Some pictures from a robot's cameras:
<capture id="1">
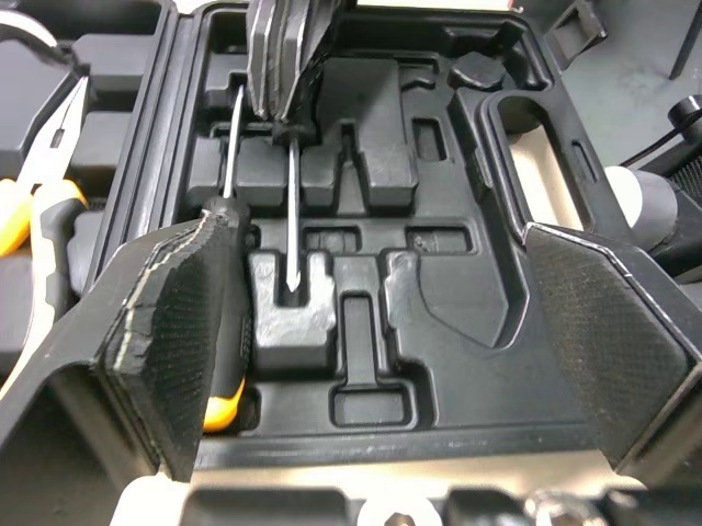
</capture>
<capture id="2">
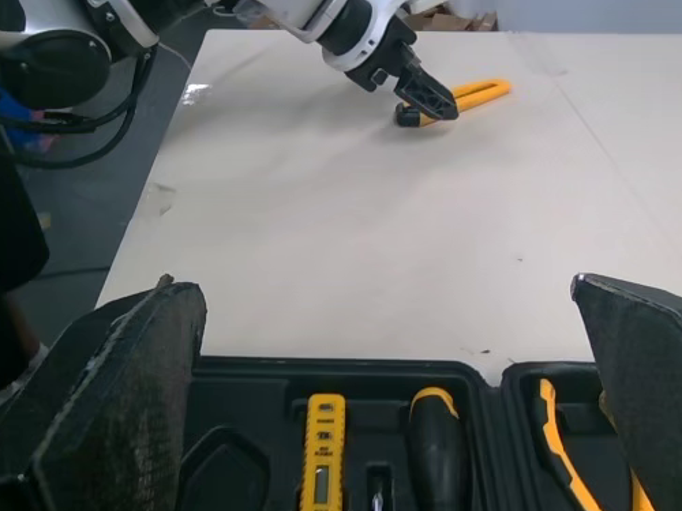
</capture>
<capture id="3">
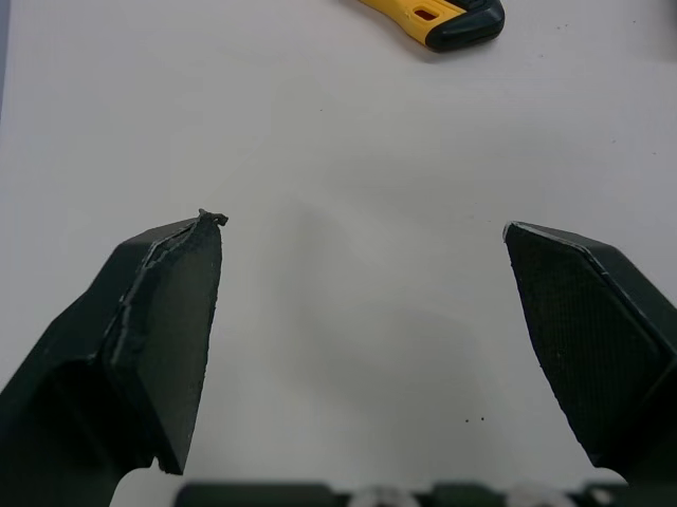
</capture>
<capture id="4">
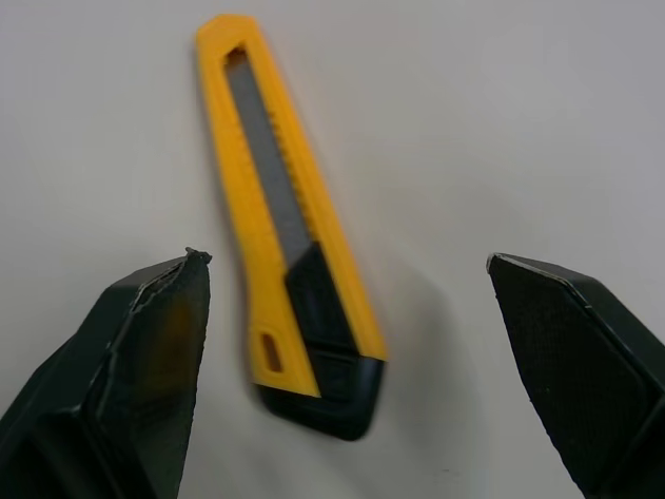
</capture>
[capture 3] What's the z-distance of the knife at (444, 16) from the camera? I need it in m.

About 0.190 m

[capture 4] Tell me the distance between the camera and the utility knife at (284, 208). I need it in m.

About 0.130 m

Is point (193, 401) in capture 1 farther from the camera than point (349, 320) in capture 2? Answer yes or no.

No

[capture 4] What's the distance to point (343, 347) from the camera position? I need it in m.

About 0.112 m

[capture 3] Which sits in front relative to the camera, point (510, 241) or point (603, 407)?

Point (603, 407)

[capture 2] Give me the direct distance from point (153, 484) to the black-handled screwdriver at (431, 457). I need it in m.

About 0.186 m

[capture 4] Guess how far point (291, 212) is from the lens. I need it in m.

About 0.129 m

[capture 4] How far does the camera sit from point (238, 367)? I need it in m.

About 0.117 m

